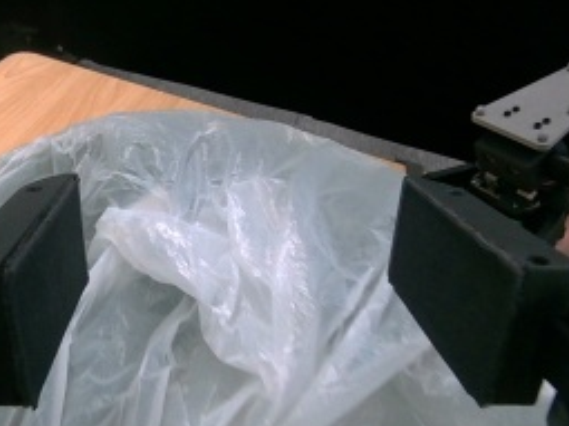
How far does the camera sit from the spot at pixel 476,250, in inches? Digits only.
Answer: 3.4
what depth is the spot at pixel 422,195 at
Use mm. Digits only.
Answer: 105
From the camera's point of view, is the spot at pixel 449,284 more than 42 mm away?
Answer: yes
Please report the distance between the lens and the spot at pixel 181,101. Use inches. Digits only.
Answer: 22.9
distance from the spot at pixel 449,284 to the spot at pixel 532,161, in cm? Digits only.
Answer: 25.5
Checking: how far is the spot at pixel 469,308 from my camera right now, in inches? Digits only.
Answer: 3.5
